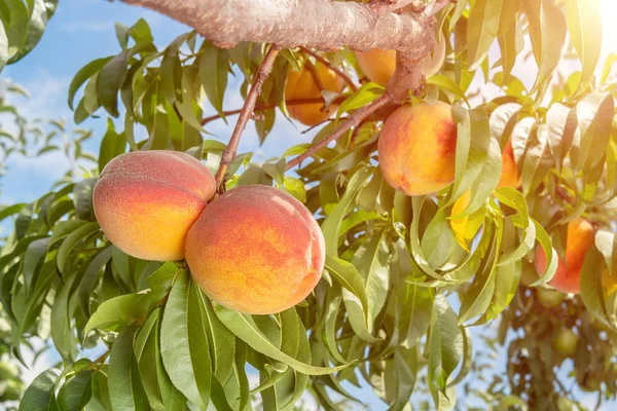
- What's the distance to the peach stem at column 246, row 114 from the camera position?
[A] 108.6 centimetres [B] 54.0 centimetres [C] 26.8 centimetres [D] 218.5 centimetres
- [B]
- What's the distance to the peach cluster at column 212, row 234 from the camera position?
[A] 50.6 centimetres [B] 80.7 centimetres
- [A]
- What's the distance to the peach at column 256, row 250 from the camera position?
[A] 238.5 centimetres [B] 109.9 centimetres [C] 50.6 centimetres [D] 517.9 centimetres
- [C]
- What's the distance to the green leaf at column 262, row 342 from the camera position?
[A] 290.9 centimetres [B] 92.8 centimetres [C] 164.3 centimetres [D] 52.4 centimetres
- [D]
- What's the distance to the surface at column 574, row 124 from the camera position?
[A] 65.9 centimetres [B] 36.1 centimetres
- [A]
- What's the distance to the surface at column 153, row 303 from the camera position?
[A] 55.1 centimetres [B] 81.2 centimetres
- [A]
